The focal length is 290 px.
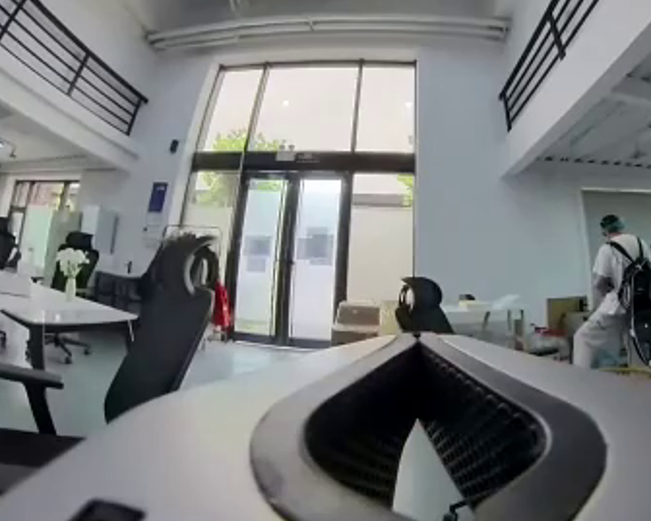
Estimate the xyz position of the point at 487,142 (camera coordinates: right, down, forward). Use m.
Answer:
(2.208, -1.609, 3.391)

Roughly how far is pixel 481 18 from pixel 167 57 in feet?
18.37

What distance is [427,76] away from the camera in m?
3.62

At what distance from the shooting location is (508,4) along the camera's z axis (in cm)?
254.1

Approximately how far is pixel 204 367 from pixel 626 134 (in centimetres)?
539.7

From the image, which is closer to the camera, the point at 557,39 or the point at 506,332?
the point at 557,39

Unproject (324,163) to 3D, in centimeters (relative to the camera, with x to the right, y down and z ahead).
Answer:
(-5.2, -135.9, 406.2)

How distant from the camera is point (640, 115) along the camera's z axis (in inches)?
60.88

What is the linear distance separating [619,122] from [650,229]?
7.864 feet

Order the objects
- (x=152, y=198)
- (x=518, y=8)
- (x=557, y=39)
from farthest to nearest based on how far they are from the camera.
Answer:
(x=152, y=198)
(x=518, y=8)
(x=557, y=39)

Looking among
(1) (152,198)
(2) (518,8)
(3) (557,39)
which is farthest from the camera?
(1) (152,198)

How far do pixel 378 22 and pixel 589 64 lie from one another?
3311mm

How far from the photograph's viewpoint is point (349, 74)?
408.8 centimetres

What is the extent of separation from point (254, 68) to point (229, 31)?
75.3 centimetres

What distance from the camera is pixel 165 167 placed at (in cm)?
439.0

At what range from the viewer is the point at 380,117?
393.2 centimetres

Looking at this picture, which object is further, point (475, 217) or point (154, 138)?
point (154, 138)

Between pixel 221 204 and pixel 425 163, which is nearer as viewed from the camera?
pixel 425 163

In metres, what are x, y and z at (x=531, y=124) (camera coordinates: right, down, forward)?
(2.147, -1.393, 2.337)

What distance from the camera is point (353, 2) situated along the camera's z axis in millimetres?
3626

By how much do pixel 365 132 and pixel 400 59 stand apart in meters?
1.47

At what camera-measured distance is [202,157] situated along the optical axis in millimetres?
4526

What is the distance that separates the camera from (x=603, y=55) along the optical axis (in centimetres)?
107.3
